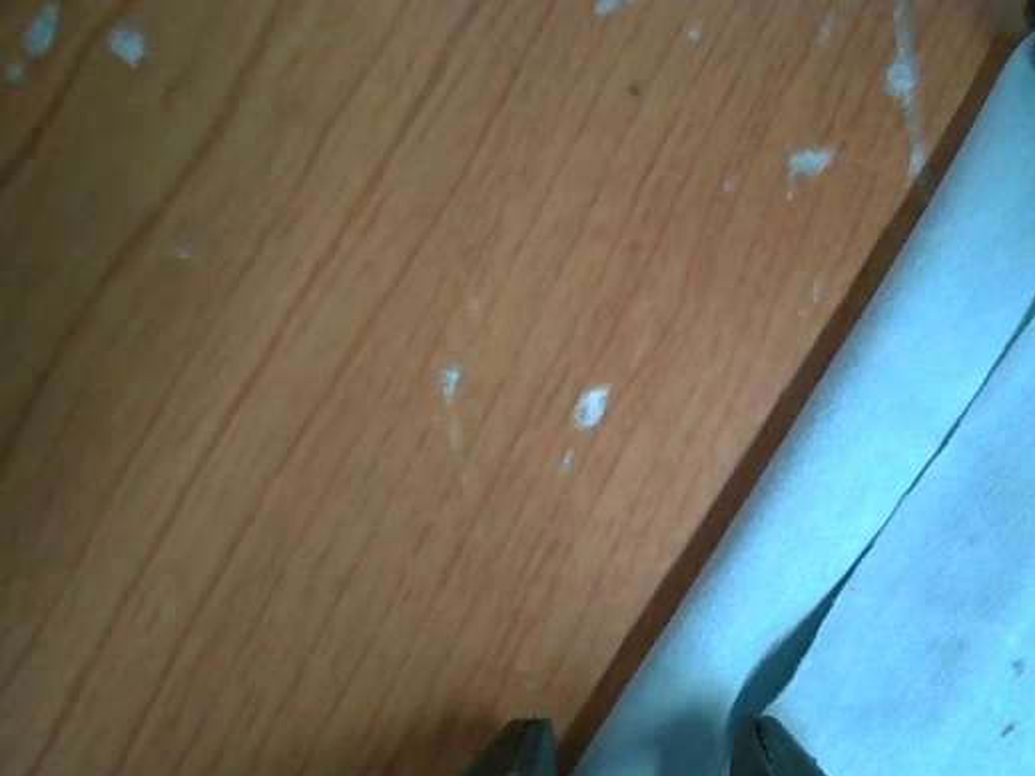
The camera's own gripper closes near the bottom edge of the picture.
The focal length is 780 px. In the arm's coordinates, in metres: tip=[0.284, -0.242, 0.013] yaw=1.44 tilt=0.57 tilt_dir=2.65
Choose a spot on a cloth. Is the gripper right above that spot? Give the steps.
Cloth: at (932, 589)
Going straight down, the gripper lands at: (638, 762)
Offset right in the image ~ 0.042 m
Offset up in the image ~ 0.021 m
Image right, in the arm's axes = (cos(yaw), sin(yaw)) = (cos(1.44), sin(1.44)) = (0.130, 0.991)
Image up, in the arm's axes = (-sin(yaw), cos(yaw)) = (-0.991, 0.130)
Move = offset right * image right + offset up * image up = 0.042 * (0.130, 0.991) + 0.021 * (-0.991, 0.130) = (-0.015, 0.044) m
Goal = tip + move = (0.284, -0.242) + (-0.015, 0.044) = (0.269, -0.198) m
Length of the move = sqrt((-0.015)**2 + 0.044**2) = 0.046 m
Lined up (within 0.02 m)? 0.046 >= 0.02, so no
